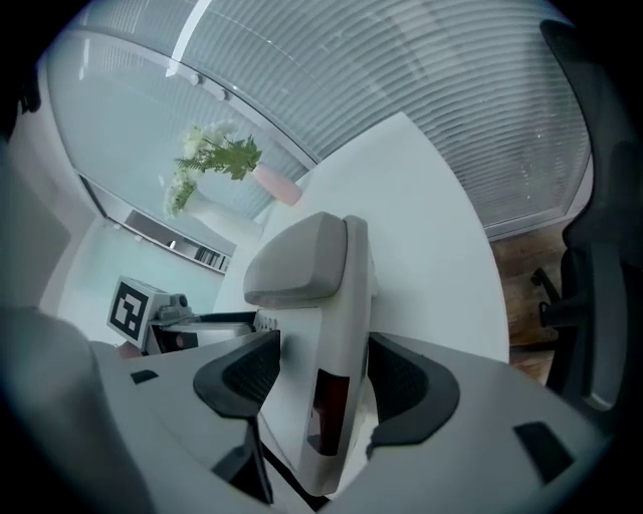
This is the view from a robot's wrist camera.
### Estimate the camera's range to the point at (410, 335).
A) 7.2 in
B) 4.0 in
B

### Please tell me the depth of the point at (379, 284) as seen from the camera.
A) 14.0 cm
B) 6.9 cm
A

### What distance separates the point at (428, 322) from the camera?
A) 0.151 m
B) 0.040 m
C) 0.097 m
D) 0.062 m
C

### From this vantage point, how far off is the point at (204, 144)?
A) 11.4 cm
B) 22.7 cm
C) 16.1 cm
B

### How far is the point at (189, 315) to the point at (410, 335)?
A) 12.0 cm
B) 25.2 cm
B

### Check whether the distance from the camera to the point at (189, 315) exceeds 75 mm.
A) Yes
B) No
A

